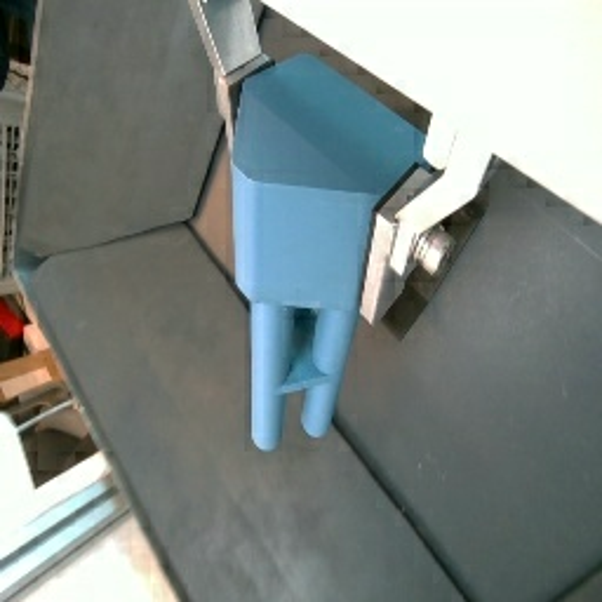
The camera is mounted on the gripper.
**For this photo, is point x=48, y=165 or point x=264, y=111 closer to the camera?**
Of point x=48, y=165 and point x=264, y=111, the camera is closer to point x=264, y=111.

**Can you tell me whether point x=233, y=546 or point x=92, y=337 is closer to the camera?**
Of point x=92, y=337 and point x=233, y=546, the one nearer the lens is point x=233, y=546.

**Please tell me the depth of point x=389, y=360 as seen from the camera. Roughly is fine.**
The estimated depth of point x=389, y=360 from the camera is 38 cm.

